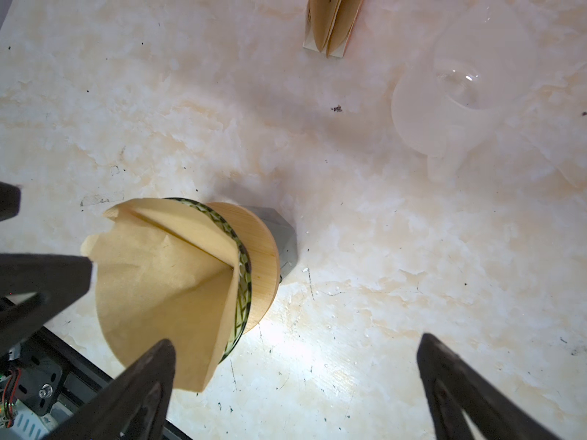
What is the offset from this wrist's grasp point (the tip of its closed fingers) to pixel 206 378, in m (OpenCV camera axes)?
(-0.044, 0.028, 0.031)

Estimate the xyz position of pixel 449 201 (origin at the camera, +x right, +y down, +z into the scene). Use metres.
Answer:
(0.168, -0.020, 0.264)

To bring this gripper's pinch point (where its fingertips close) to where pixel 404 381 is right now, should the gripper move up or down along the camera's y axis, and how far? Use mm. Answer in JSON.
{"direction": "down", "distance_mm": 115}

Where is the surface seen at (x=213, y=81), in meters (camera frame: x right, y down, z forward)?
(-0.104, -0.168, 0.313)

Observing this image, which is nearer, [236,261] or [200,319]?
[236,261]

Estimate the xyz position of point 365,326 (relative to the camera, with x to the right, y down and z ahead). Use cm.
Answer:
(8.0, 11.0, 27.7)

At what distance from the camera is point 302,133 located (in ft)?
0.959

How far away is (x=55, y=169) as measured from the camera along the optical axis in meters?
0.353

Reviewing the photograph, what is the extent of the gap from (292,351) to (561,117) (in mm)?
370

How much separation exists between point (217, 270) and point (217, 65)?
0.254 m

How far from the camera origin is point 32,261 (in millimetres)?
82

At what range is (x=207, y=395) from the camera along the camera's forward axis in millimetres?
308

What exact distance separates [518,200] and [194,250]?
315 mm

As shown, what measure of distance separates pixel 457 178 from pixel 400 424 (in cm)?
25.3

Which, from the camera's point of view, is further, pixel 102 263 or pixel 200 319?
pixel 200 319

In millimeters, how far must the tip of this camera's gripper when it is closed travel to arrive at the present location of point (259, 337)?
221

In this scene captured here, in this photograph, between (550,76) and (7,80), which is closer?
(550,76)

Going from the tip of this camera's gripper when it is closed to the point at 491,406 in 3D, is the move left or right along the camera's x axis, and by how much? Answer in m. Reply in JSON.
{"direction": "right", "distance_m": 0.049}

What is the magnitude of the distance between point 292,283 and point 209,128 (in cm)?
21.1

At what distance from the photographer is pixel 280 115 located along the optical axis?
0.975 feet

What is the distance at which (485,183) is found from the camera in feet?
0.847

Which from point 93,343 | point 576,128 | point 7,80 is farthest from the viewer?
point 7,80

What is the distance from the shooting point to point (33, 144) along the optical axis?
360 millimetres

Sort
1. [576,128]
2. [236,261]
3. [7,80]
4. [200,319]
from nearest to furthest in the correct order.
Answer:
[236,261] → [200,319] → [576,128] → [7,80]

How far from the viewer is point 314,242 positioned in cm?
28.8

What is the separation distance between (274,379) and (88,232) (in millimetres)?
307

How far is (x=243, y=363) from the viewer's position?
0.301 meters
